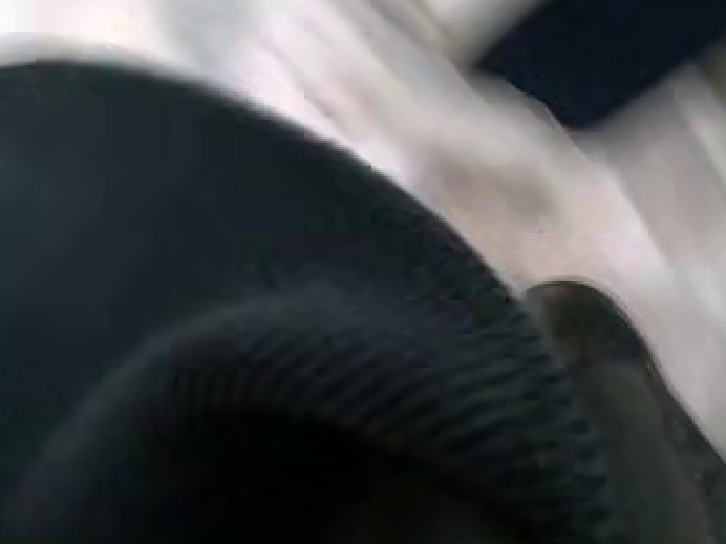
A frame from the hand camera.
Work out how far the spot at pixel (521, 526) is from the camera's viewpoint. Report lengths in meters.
0.055 meters
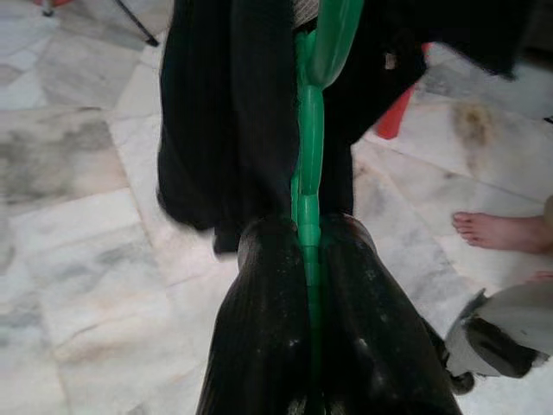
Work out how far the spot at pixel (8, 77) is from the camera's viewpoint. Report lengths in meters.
1.072 meters
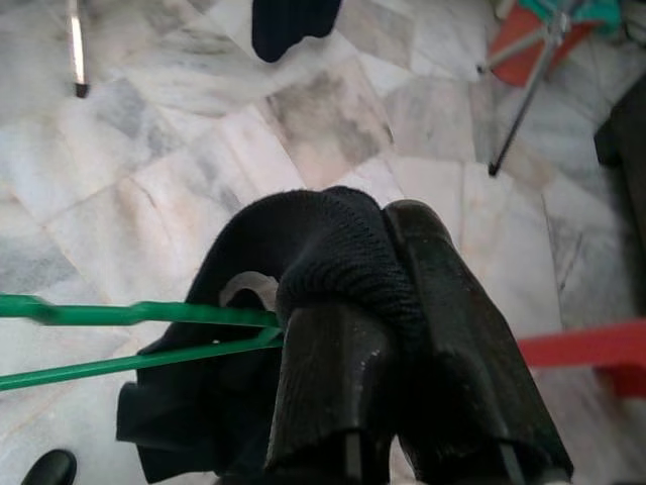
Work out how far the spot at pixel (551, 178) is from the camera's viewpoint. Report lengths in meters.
1.158 meters
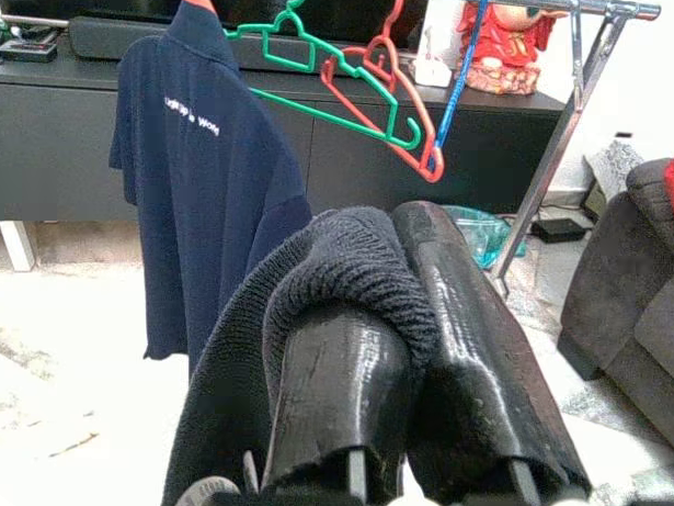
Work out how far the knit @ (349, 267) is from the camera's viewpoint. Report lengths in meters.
0.060 meters
